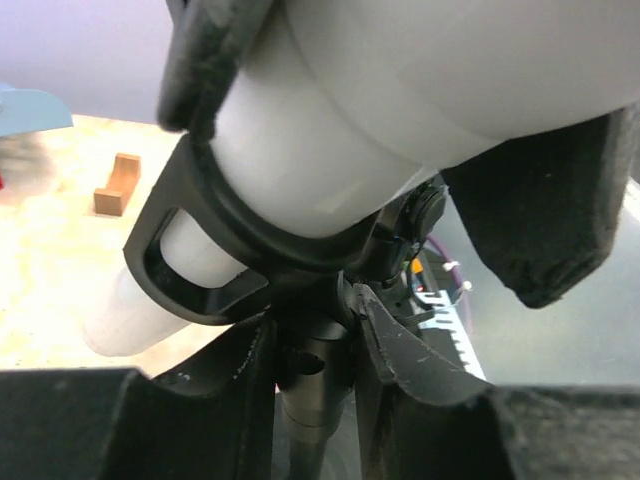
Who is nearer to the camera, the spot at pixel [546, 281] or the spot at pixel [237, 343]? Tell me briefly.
I'd say the spot at pixel [546, 281].

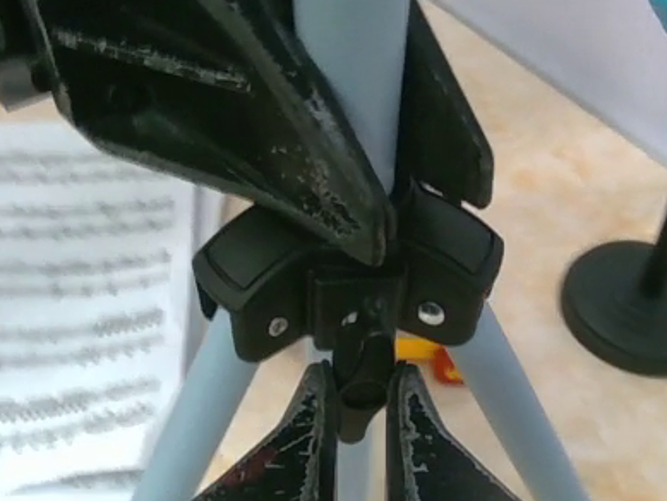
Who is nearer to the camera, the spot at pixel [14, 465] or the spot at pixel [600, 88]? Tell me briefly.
I'd say the spot at pixel [14, 465].

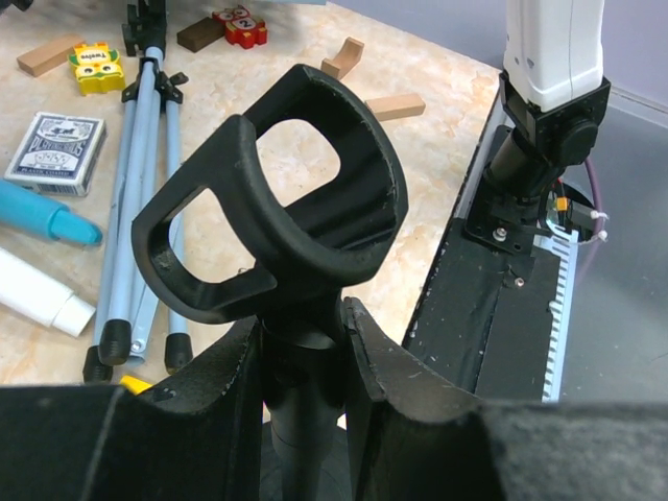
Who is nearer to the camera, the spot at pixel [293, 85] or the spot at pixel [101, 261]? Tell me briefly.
I'd say the spot at pixel [293, 85].

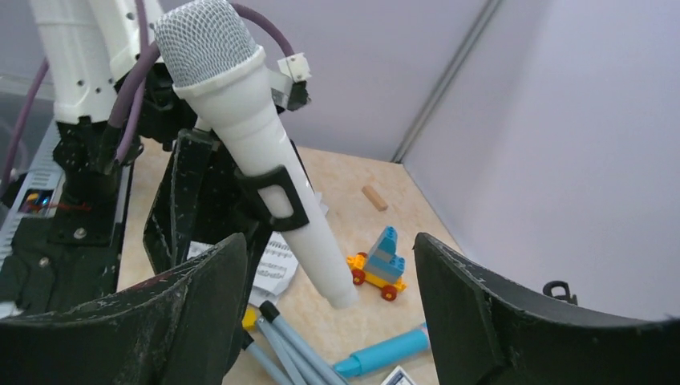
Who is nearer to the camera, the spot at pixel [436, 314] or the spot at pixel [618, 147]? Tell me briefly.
I'd say the spot at pixel [436, 314].

